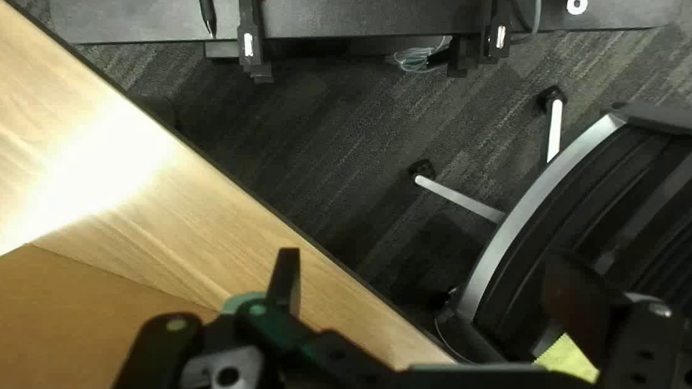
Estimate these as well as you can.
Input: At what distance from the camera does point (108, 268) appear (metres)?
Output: 0.520
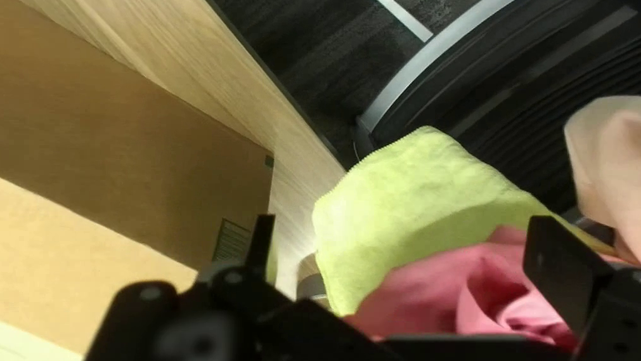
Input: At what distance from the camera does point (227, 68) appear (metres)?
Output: 0.558
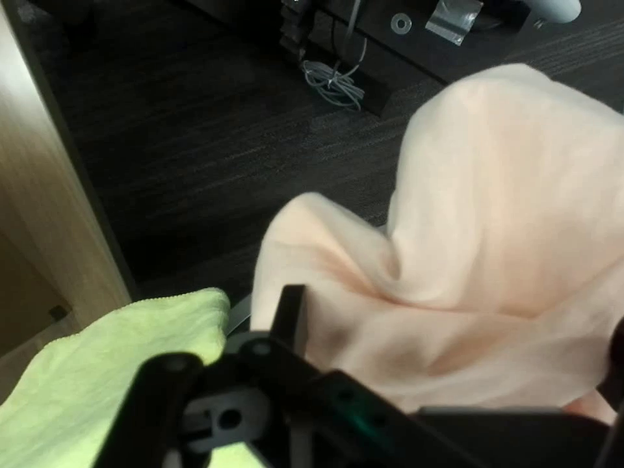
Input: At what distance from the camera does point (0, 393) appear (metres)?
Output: 0.554
